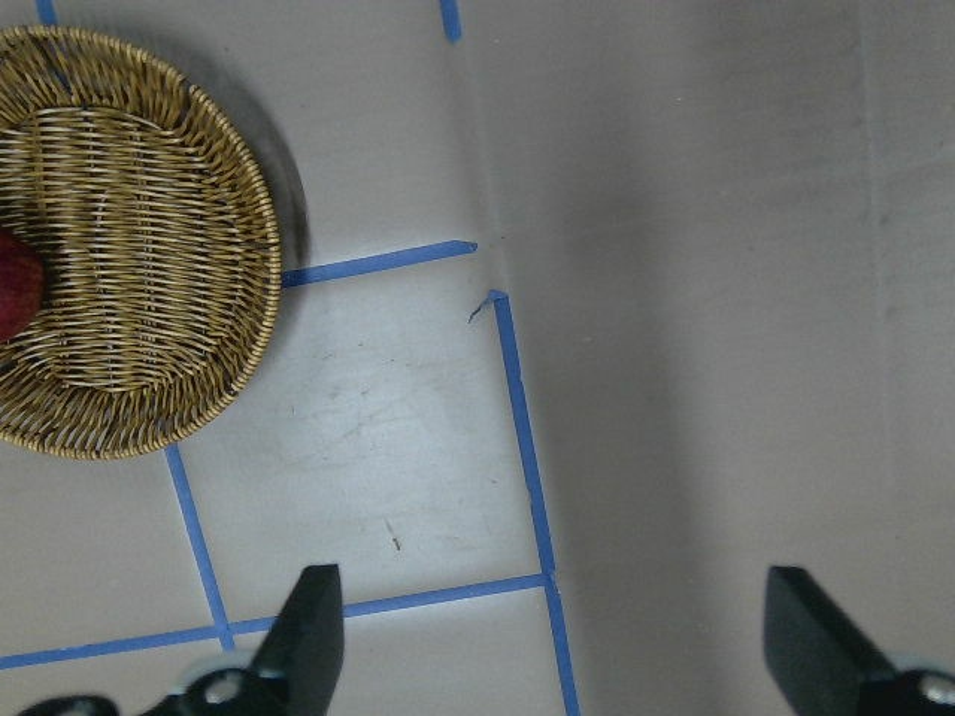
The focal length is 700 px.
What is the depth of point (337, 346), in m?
0.46
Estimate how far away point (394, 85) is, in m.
0.42
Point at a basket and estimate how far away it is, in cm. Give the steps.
Position in the image: (136, 239)
Edge pixels: (141, 49), (141, 454)
Span in pixels = 454 - 49 = 405 px
True span ≈ 23.5 cm
Distance from the camera = focal length · true span / span in pixels = 700 · 23.5 / 405 = 40.6 cm
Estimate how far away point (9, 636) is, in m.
0.51
